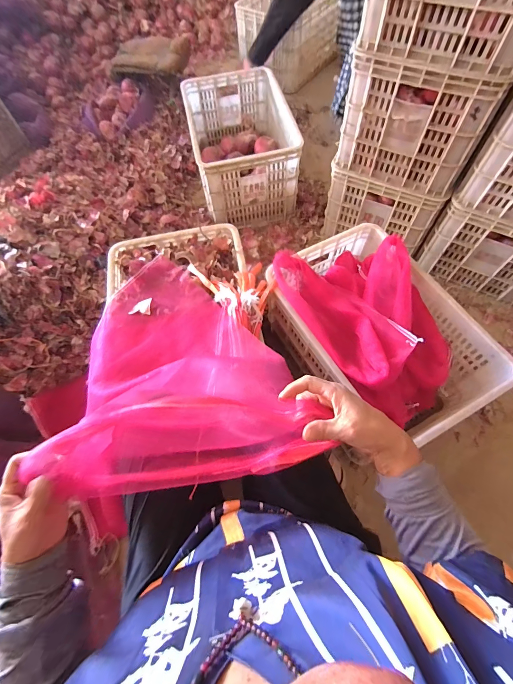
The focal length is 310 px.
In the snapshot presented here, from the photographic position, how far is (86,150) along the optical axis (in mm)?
1408

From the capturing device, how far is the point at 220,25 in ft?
6.42

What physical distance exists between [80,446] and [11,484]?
0.08 meters

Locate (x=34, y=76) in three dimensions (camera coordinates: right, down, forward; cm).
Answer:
(-119.0, -142.4, 168.5)

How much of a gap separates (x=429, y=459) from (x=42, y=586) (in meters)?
0.87

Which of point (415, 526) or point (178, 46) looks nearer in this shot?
point (415, 526)

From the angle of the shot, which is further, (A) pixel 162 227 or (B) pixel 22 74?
(B) pixel 22 74

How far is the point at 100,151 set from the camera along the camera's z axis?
1.42 metres

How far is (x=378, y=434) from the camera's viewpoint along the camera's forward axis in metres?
0.37

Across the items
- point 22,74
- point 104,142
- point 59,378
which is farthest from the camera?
point 22,74

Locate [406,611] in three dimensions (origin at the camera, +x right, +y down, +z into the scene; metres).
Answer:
(0.105, 0.189, 0.220)

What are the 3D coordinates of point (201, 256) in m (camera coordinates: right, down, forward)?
(-0.153, -0.238, 0.876)

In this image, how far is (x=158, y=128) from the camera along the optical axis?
4.831 feet

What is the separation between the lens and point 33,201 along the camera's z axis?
1.05 m

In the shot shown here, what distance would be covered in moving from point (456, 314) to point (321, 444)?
561mm

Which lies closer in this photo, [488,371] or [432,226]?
[488,371]

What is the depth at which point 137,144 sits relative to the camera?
145.3 centimetres

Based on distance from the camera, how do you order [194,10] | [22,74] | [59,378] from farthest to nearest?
1. [194,10]
2. [22,74]
3. [59,378]

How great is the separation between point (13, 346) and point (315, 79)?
6.502ft

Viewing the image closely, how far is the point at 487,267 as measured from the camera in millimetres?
985

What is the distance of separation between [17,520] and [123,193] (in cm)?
121.9

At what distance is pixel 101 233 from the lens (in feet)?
3.33

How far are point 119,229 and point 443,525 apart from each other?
113.0 centimetres
